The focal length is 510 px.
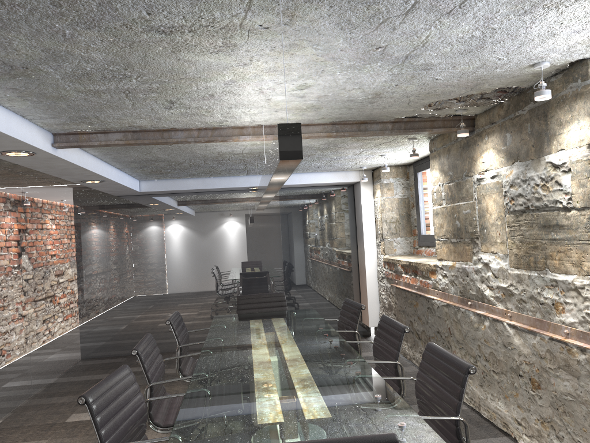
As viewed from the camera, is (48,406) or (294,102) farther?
(48,406)

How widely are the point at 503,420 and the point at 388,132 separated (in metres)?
2.06

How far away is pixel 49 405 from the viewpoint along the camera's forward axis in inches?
181

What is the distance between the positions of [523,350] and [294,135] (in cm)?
235

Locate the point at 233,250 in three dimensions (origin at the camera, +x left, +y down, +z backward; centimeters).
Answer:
(79, 37, -661)

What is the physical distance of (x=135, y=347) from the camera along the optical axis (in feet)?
9.15

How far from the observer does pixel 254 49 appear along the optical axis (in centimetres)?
205

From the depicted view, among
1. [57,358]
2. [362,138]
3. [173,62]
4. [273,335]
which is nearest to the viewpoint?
[173,62]

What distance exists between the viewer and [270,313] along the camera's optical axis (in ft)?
15.0

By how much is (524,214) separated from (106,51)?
2.40m

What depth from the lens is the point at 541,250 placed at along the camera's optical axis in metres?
2.85

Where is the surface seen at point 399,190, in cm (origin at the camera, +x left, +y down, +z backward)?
(-125, -37, -609)

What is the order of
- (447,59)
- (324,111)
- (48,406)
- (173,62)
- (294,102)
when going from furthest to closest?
(48,406) → (324,111) → (294,102) → (447,59) → (173,62)

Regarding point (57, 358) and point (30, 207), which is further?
point (57, 358)

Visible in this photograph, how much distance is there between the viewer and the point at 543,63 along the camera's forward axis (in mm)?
2427

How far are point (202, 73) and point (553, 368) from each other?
2388 mm

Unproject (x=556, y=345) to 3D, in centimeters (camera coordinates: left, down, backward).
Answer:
(-140, 66, -272)

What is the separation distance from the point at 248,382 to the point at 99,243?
4.62 meters

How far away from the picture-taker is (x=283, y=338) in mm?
3413

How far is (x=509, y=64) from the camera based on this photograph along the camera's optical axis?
8.00 ft

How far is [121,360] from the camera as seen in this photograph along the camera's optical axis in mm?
6167

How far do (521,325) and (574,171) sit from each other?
3.25 ft

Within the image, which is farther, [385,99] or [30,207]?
[30,207]
